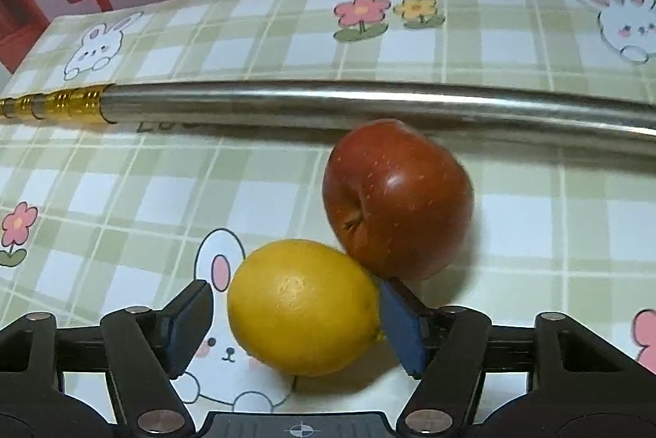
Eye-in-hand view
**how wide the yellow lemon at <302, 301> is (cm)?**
5.9 cm

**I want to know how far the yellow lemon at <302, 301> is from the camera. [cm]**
16.0 cm

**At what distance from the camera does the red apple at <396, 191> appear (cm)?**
16.5 cm

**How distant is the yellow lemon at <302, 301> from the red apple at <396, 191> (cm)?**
5.3 cm

